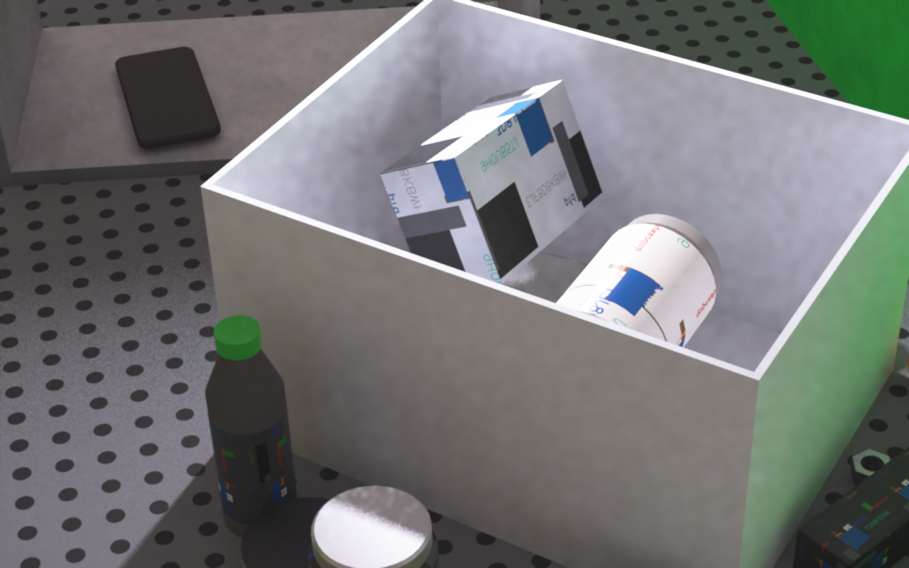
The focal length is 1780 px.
closer to camera: the box at (496, 184) or the phone at (167, 97)?
The box, I think.
What's the distance from my viewpoint to the bottle at (248, 425)?
I'd estimate 1.17 m.
Is pixel (172, 51) or pixel (814, 497) the nearer one?
It looks like pixel (814, 497) is nearer.
Need depth of pixel (113, 170) from the camera.
Maybe 1.57 m.
depth of pixel (443, 201)
Roughly 1.22 m.
At what distance from the camera does pixel (212, 219) appear?
1.20 m, roughly.
